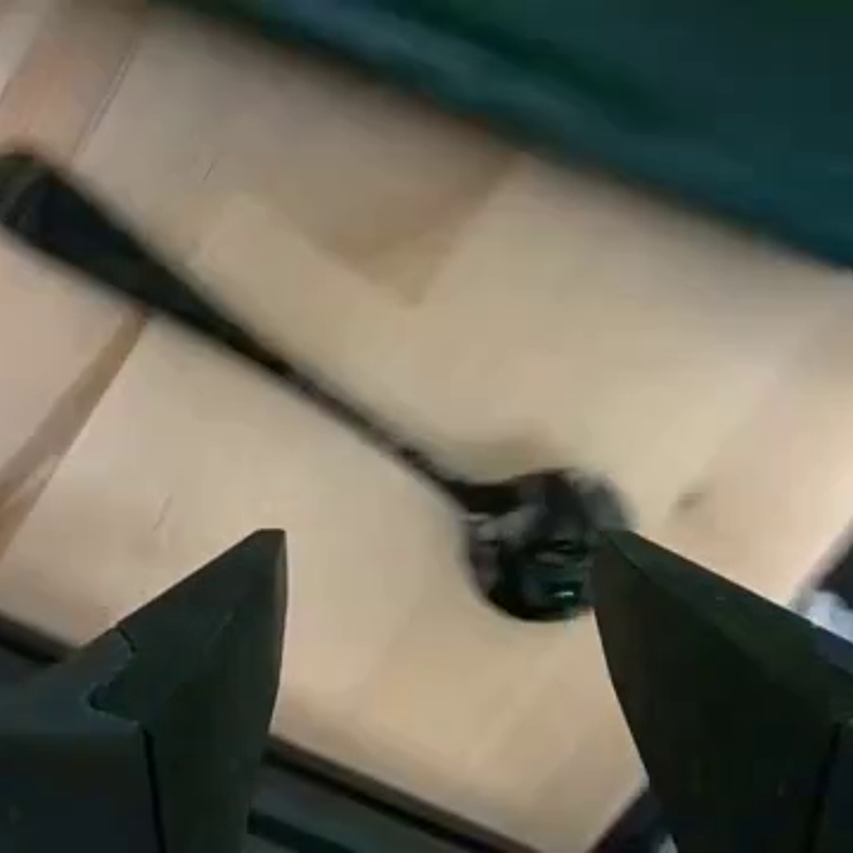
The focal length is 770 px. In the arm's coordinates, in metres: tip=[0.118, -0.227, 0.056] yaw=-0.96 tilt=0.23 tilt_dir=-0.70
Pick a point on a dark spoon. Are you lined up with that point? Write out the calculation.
Dark spoon: at (304, 380)
Where the gripper would land: (354, 427)
Offset right in the image: about -0.011 m
Offset up in the image: about 0.012 m
Image right, in the arm's axes = (cos(yaw), sin(yaw)) = (cos(-0.96), sin(-0.96)) = (0.574, -0.819)
Image up, in the arm's axes = (-sin(yaw), cos(yaw)) = (0.819, 0.574)
Move = offset right * image right + offset up * image up = -0.011 * (0.574, -0.819) + 0.012 * (0.819, 0.574) = (0.004, 0.016) m
New position = tip + move = (0.118, -0.227) + (0.004, 0.016) = (0.122, -0.211) m
Length of the move = sqrt(0.004^2 + 0.016^2) = 0.016 m
Lined up (within 0.02 m)? 0.016 < 0.02, so yes
